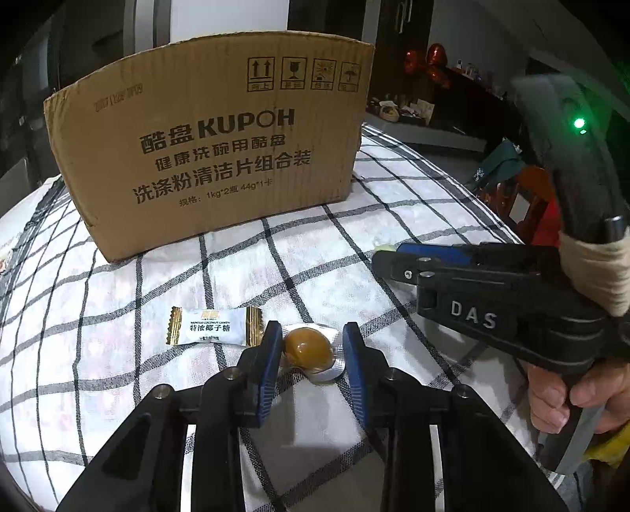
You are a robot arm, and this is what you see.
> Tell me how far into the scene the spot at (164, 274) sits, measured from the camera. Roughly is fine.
~157 millimetres
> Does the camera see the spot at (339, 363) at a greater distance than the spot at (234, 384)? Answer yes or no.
yes
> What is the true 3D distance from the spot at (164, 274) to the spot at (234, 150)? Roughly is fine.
~103 millimetres
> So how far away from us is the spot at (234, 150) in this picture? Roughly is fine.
~144 millimetres
